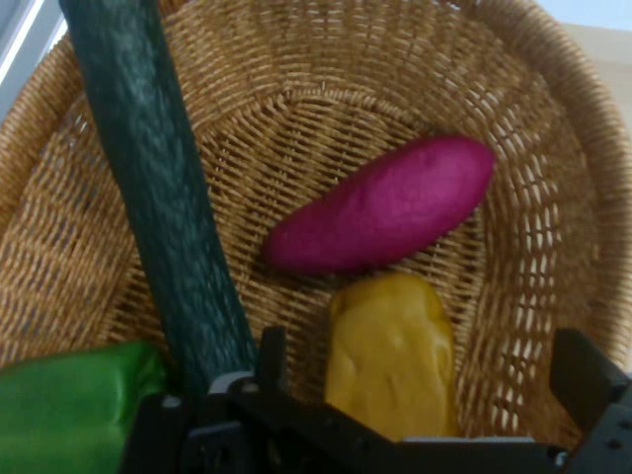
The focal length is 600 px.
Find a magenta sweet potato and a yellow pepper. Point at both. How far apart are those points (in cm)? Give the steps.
Magenta sweet potato: at (384, 208), depth ~ 26.1 cm
Yellow pepper: at (394, 346), depth ~ 23.8 cm
Difference in the image plane ~ 5.6 cm
Depth difference = 26.1 - 23.8 = 2.3 cm
Distance = sqrt(difference in the image plane**2 + depth difference**2) = sqrt(5.6**2 + 2.3**2) = 6.1 cm
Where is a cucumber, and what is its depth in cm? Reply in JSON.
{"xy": [158, 198], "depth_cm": 23.3}
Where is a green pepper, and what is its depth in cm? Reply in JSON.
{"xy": [79, 404], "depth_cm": 23.6}
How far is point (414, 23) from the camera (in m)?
0.29
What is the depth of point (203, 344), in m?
0.24
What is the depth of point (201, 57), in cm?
30.7
